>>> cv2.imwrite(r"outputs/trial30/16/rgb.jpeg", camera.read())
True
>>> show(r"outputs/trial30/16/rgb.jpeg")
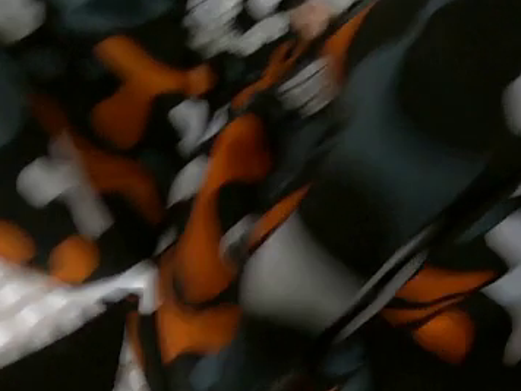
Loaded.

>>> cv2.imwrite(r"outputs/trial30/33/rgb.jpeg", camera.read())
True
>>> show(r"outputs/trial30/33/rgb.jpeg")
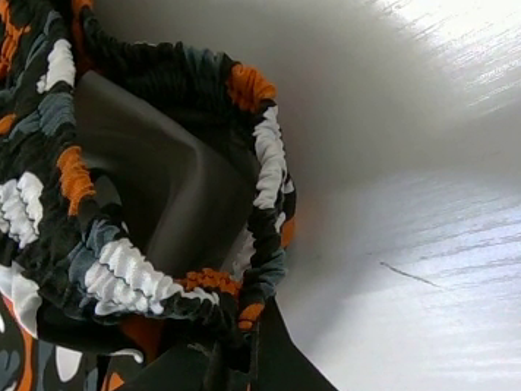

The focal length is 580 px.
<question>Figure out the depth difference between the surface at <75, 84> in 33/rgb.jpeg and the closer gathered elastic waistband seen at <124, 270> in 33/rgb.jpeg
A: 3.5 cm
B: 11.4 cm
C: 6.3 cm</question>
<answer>A</answer>
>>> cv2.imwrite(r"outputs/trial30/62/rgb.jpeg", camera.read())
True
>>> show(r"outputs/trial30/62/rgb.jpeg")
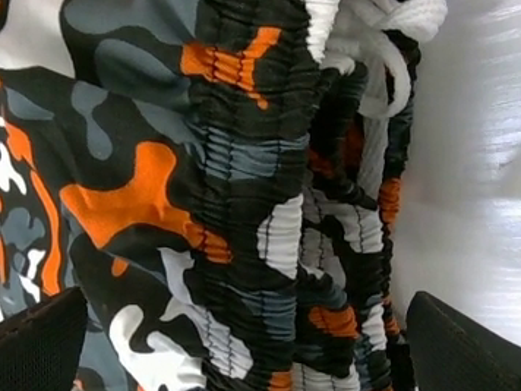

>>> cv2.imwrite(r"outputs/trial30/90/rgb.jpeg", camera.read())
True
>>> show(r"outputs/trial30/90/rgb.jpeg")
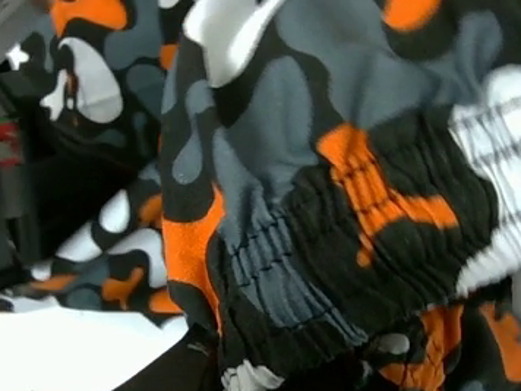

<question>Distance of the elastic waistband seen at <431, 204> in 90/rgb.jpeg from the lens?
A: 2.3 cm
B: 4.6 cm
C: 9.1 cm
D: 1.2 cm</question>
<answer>C</answer>
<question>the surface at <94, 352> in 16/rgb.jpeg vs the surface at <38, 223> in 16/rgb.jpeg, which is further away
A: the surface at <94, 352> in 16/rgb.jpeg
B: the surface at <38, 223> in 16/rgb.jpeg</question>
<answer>B</answer>
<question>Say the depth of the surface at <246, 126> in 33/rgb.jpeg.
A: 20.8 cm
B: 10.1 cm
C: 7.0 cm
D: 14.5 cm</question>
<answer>D</answer>
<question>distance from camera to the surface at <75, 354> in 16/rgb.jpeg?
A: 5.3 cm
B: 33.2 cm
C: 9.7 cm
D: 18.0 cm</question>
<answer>C</answer>
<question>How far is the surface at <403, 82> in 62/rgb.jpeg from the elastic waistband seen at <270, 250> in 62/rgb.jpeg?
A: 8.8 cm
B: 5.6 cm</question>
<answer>B</answer>
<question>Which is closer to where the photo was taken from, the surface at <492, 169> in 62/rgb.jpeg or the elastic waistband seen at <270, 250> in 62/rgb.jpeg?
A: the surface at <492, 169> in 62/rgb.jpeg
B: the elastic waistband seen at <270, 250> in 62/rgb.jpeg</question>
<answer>B</answer>
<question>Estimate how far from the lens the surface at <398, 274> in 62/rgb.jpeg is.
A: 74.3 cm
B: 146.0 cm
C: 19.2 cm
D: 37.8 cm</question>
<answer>C</answer>
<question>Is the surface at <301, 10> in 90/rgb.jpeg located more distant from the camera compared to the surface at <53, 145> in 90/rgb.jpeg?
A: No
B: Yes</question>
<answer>A</answer>
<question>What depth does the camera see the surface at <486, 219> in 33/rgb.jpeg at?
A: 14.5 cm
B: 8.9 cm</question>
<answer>A</answer>
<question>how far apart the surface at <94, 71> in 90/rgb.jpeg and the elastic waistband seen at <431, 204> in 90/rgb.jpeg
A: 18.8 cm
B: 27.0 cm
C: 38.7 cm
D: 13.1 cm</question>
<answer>B</answer>
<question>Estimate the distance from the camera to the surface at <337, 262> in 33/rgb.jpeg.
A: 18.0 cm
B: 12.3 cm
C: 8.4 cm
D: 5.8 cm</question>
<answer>A</answer>
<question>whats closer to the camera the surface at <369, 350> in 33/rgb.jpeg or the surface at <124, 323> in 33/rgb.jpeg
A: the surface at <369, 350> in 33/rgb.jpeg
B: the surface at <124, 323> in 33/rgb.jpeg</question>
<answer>B</answer>
